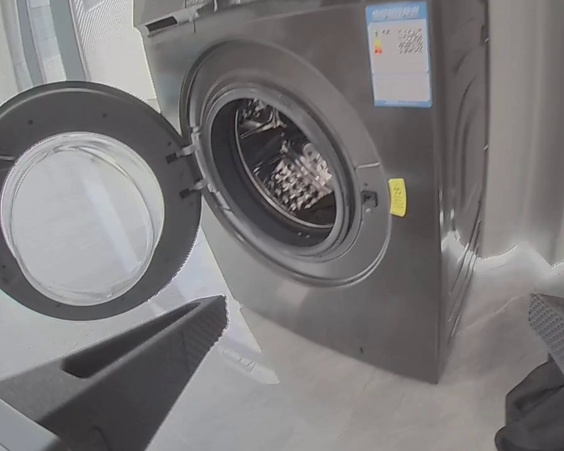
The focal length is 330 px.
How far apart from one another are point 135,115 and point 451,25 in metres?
0.536

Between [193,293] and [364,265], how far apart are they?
710mm

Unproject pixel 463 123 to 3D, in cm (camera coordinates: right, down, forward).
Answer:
(24.5, -13.3, 38.3)

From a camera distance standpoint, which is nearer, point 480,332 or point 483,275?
point 480,332

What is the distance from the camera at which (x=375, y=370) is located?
714mm

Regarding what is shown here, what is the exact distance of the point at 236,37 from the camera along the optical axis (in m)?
0.419

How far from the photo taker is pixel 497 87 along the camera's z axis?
542 millimetres

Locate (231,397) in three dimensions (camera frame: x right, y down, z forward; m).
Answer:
(-0.128, 0.396, 0.759)

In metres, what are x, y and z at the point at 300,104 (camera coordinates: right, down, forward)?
(0.020, -0.162, 0.423)

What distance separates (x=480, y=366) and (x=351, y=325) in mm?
307

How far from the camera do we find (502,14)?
450mm

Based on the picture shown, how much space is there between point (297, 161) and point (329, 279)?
40.9 cm

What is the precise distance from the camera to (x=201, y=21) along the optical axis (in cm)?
44.2

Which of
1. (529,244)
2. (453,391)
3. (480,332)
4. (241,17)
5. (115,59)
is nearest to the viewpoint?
(241,17)

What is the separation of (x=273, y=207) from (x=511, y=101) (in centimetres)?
58.4

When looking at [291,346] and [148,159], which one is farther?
[291,346]

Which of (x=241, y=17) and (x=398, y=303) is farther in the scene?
(x=398, y=303)

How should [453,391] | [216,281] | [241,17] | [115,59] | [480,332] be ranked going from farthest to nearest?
[115,59]
[216,281]
[480,332]
[453,391]
[241,17]

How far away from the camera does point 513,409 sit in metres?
0.330

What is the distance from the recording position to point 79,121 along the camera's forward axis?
1.716ft

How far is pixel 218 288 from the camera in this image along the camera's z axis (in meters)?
1.065

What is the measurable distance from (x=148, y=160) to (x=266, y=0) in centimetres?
37.9

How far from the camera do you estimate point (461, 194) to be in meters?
0.441
